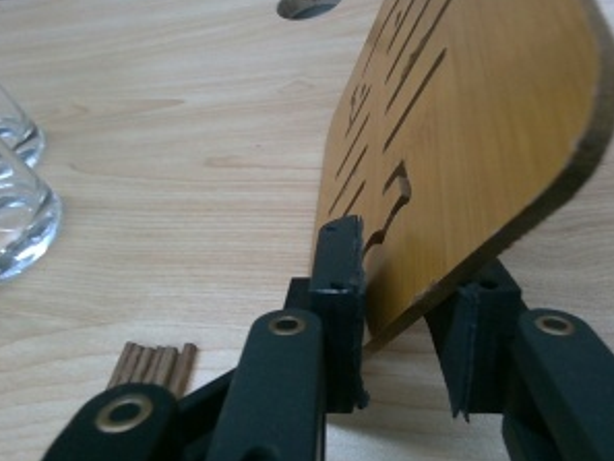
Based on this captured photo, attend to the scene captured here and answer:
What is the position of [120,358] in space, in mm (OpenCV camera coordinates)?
(-72, 50, 186)

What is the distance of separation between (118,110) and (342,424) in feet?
0.806

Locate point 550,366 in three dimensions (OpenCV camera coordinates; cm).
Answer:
(3.4, 1.9, 5.9)

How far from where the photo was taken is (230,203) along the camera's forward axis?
0.733 feet

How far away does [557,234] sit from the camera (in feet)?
0.537

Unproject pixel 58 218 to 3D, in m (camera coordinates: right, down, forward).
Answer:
(-0.128, -0.007, 0.249)

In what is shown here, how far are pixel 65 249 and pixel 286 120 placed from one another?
0.130 meters

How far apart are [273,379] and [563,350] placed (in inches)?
1.64

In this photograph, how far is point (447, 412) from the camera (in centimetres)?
14.1

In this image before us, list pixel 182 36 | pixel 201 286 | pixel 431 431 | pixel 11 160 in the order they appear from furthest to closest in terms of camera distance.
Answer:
1. pixel 182 36
2. pixel 11 160
3. pixel 201 286
4. pixel 431 431

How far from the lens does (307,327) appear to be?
0.237 feet

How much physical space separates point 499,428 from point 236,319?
10.4cm

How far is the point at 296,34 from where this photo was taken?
297 mm

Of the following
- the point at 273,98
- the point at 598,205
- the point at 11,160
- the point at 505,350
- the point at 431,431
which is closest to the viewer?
the point at 505,350

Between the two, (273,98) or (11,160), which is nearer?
(11,160)

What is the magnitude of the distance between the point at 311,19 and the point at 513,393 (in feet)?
0.953

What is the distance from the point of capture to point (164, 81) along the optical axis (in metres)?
0.306

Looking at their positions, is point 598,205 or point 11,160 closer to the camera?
point 598,205

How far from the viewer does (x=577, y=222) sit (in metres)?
0.164

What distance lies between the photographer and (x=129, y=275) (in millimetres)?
215

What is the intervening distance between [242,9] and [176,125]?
125 millimetres

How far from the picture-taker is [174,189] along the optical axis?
241 millimetres

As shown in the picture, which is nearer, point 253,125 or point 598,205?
point 598,205
